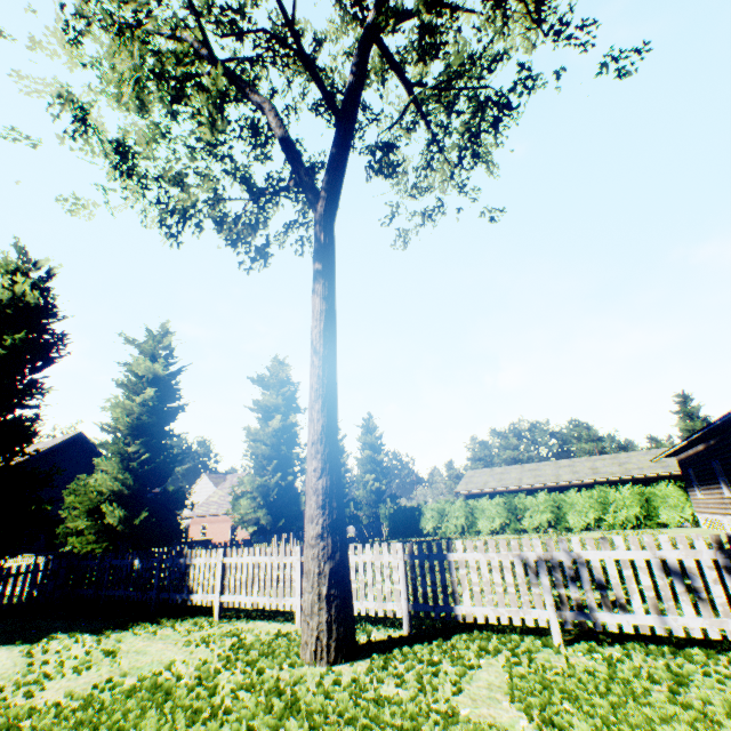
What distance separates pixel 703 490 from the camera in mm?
20125

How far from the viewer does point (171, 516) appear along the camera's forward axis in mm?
17922

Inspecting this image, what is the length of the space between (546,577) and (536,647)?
3.12 feet

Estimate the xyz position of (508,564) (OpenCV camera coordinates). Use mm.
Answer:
(2404, 3342, 6129)

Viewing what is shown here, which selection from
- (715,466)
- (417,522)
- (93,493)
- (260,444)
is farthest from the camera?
(417,522)

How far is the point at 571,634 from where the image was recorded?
592cm

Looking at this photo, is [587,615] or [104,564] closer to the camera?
[587,615]

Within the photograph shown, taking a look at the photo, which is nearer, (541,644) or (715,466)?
(541,644)

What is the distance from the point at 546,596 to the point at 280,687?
405cm

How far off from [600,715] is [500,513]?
2818cm

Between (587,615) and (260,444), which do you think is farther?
(260,444)

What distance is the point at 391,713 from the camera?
3.80 m

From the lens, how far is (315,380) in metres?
6.97

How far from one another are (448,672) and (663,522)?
2911 centimetres

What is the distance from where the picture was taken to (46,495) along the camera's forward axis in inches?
1275

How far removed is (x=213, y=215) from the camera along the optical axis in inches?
490

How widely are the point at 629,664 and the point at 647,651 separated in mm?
657

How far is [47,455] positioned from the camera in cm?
3312

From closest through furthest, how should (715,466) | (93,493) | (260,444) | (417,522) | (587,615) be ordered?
1. (587,615)
2. (93,493)
3. (715,466)
4. (260,444)
5. (417,522)

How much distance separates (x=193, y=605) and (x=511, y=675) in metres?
9.05

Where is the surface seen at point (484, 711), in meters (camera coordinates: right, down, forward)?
(1.24, 3.59, 3.80)

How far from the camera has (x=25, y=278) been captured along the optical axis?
12.7 metres

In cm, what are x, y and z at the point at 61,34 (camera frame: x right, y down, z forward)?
(-676, -734, 812)
